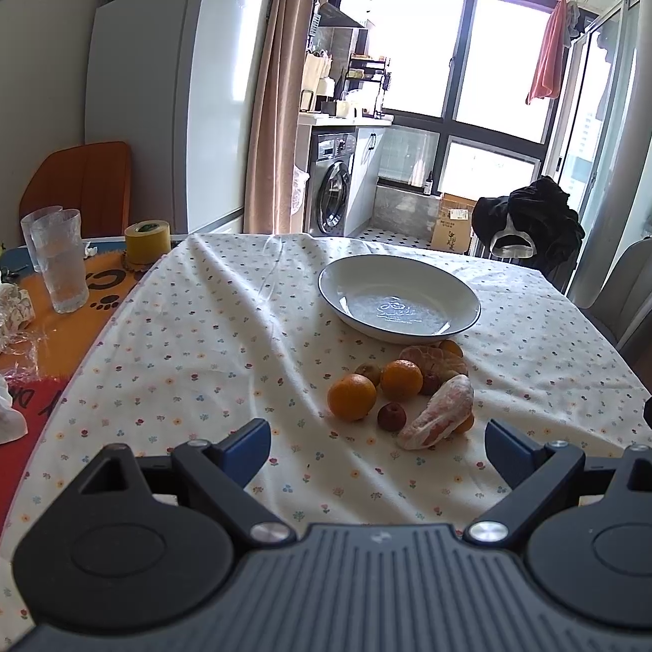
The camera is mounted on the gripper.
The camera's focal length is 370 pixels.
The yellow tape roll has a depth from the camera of 49 centimeters.
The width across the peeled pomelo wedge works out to 3 centimeters.
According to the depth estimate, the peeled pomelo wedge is 30 centimeters from the camera.
